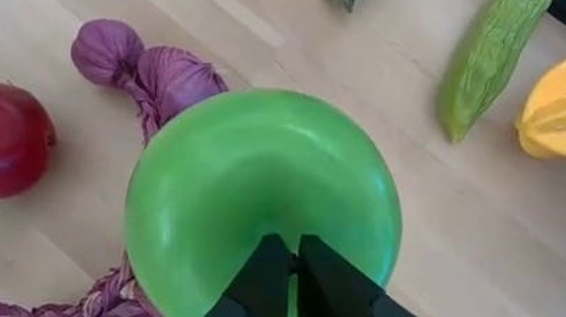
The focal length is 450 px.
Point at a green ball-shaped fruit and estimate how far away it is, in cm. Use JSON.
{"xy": [262, 211], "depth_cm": 11.2}
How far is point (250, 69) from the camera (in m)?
0.34
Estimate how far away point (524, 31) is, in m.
0.30
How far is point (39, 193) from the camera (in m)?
0.34
